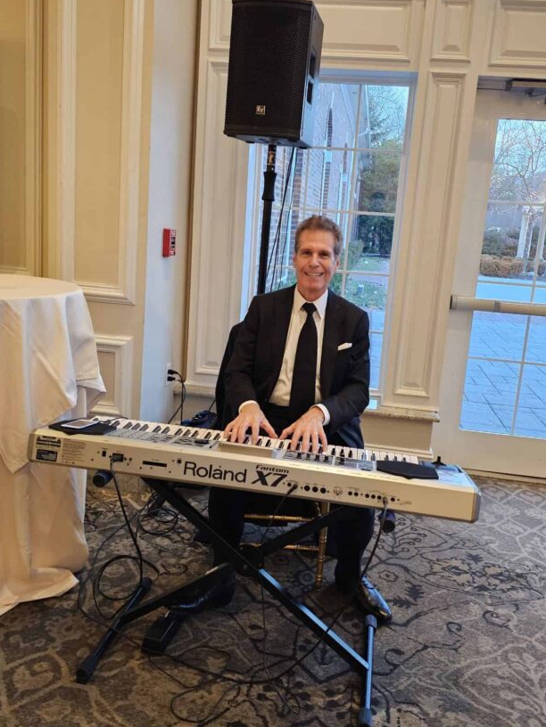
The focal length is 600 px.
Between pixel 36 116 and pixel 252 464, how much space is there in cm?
209

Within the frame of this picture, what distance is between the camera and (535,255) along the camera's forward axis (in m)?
3.12

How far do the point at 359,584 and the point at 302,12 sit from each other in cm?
212

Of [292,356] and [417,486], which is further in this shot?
[292,356]

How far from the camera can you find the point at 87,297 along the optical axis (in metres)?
2.79

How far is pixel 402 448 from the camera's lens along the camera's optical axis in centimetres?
320

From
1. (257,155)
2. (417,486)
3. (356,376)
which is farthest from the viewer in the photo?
(257,155)

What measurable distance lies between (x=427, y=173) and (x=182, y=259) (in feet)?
4.40

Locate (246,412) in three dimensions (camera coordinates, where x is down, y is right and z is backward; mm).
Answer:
(149, -81, -1863)

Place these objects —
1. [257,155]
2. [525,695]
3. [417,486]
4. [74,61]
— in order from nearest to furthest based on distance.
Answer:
[417,486], [525,695], [74,61], [257,155]

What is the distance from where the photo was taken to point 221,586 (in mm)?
2052

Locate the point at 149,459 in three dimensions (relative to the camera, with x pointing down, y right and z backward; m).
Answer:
(0.24, -0.31, -1.55)

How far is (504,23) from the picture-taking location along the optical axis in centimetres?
277

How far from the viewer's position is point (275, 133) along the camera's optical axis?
2.32 metres

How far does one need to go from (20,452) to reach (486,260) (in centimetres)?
245

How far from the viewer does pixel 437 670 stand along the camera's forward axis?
1825mm

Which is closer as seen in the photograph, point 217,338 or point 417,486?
point 417,486

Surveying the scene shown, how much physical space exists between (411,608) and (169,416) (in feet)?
5.56

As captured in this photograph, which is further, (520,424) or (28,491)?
(520,424)

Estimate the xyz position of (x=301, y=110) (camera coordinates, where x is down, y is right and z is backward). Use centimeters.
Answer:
(-100, 11, -231)

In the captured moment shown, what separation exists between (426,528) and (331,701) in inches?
47.4

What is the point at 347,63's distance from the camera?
114 inches

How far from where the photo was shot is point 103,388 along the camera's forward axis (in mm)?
2218
